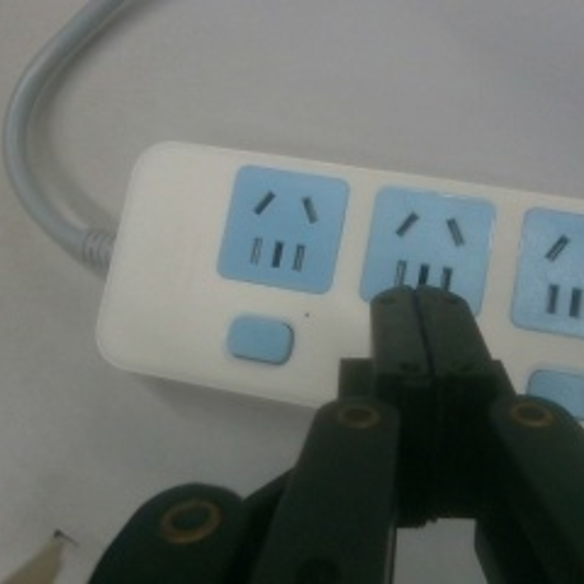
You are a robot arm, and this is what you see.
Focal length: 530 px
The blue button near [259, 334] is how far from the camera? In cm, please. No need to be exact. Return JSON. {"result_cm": 15}
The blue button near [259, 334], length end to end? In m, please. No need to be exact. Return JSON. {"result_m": 0.02}
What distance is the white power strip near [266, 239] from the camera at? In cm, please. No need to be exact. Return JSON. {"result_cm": 15}
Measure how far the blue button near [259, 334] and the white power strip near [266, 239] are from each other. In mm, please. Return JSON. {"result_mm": 27}
